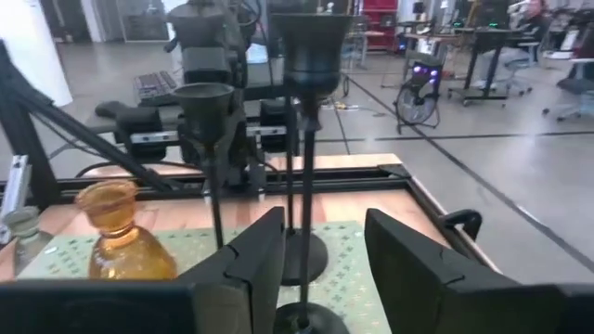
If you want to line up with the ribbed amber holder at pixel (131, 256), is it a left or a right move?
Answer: It's left for the ribbed amber holder at pixel (131, 256).
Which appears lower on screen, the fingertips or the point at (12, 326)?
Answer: In the photo, the point at (12, 326) appears lower than the fingertips.
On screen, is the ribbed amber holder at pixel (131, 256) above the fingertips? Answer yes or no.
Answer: No.
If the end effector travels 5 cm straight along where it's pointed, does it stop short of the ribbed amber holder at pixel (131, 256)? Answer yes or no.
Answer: yes
